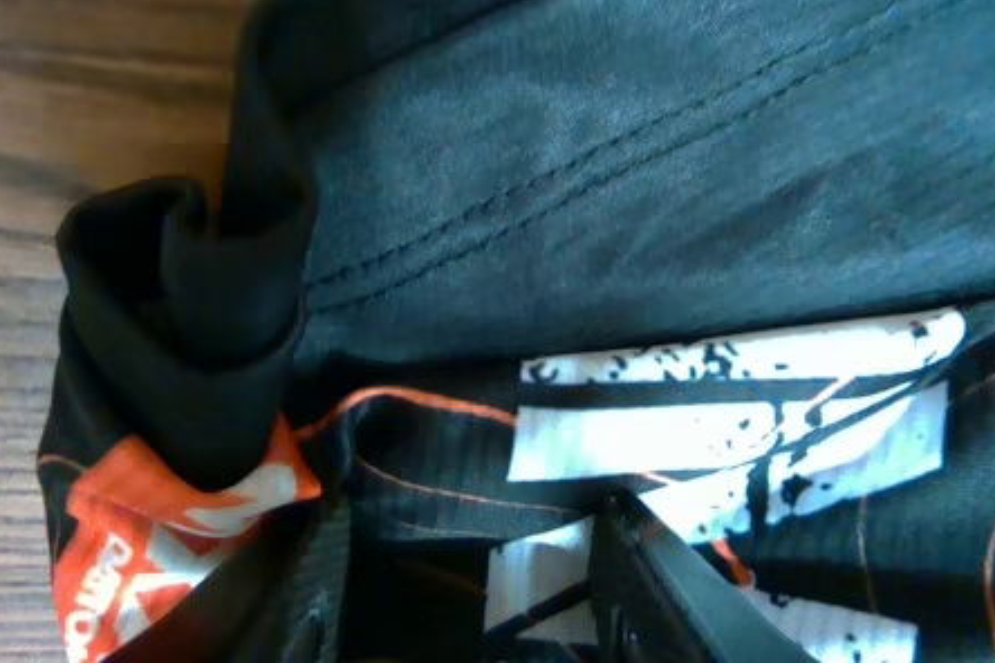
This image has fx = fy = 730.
Q1. Report fingertip-to-black garment at (x=713, y=99) range. In millimetres, please.
A1. 60

